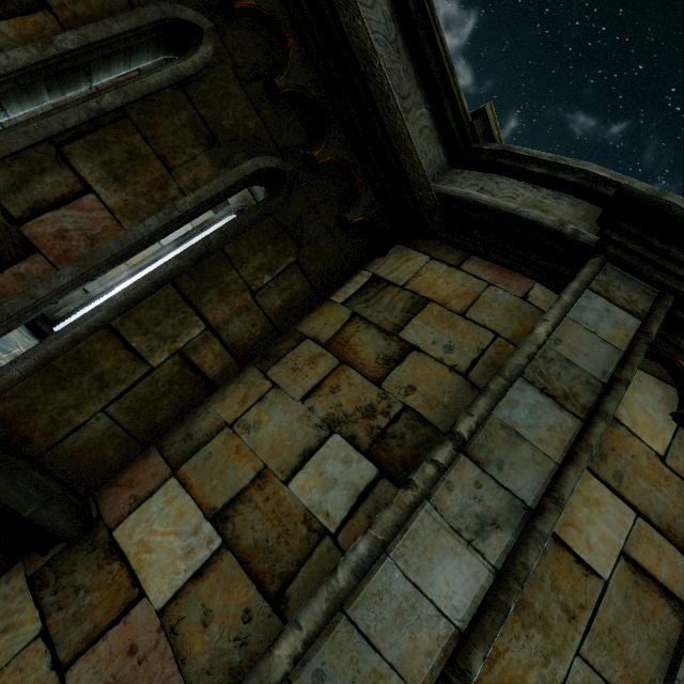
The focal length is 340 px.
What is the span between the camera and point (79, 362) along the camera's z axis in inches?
83.4

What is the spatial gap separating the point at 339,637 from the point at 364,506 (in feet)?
2.03

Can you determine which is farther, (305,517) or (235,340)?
(235,340)

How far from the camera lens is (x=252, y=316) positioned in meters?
2.67

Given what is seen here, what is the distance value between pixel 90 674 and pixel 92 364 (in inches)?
62.5

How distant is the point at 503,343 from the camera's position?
8.11ft

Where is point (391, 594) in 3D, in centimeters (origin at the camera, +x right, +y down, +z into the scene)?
(22, 111, 150)

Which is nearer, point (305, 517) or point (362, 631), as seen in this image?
point (362, 631)

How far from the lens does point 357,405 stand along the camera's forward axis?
2.32 meters

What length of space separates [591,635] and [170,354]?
2.93 metres

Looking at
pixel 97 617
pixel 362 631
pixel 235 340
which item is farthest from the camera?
pixel 235 340

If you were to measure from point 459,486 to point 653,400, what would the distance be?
1.69m

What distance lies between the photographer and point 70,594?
188cm

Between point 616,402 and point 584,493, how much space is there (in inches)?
22.9

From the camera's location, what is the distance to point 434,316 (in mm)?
2674

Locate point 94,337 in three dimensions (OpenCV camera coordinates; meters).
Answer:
(-1.55, -0.03, 2.14)

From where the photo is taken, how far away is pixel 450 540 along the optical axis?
161cm

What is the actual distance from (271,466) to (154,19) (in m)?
2.85

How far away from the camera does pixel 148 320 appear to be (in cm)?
229

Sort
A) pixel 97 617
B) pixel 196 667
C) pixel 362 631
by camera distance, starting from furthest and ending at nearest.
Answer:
pixel 97 617
pixel 196 667
pixel 362 631

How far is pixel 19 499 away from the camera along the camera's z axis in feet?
6.15

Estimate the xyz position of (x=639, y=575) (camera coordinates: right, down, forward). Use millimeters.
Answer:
(1660, 1302, 1907)

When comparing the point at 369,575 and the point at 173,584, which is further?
the point at 173,584
